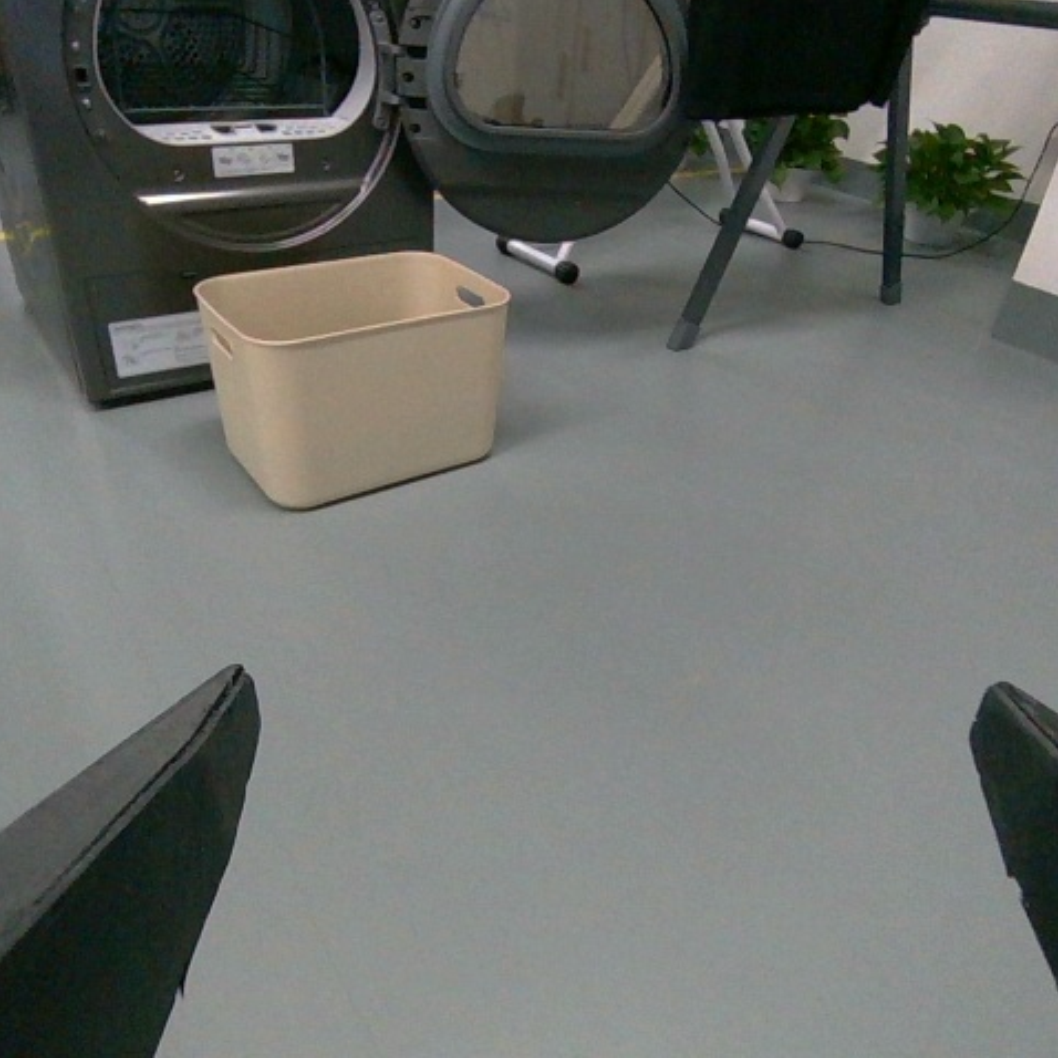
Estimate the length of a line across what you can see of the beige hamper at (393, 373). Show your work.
Physical size ≈ 38.2 cm
Edge pixels: (219, 398), (501, 359)
Size in the image = √((501 − 219)² + (398 − 359)²) = 285 px
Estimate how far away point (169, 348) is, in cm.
134.8
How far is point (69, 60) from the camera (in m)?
1.116
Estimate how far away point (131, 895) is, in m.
0.075
